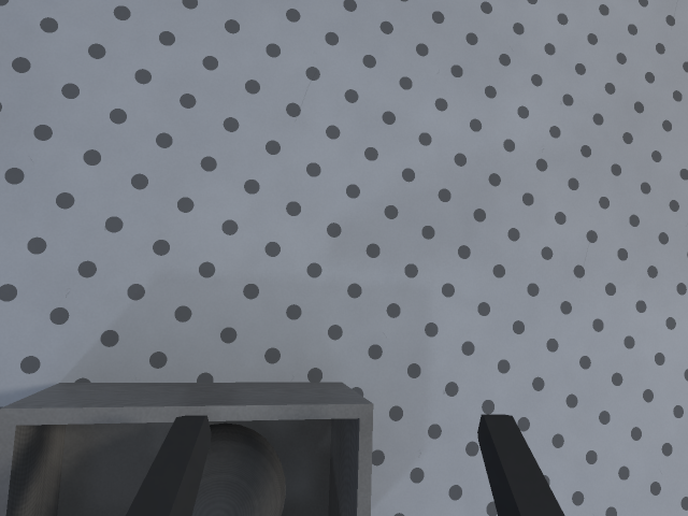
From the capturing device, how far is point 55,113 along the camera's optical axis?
6.88 inches

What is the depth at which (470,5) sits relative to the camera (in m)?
0.222

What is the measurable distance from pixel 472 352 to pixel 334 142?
10.9 cm

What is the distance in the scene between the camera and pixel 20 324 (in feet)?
0.541

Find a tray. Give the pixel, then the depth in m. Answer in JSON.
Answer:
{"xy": [127, 452], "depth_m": 0.166}

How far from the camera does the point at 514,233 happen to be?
215 mm

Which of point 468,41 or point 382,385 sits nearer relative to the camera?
point 382,385

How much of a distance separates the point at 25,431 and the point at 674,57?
330 mm

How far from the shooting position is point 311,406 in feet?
0.465

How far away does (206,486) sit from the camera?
133 millimetres

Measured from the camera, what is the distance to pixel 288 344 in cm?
18.6

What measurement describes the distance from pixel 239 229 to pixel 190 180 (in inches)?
1.06

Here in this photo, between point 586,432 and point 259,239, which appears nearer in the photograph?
point 259,239

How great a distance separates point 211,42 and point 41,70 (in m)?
0.064

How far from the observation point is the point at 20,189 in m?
0.169

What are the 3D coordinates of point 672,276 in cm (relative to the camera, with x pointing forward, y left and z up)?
(23.3, -16.5, -0.9)

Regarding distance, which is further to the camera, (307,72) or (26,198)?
(307,72)

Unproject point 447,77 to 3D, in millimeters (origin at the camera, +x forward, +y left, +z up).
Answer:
(215, -48, 83)
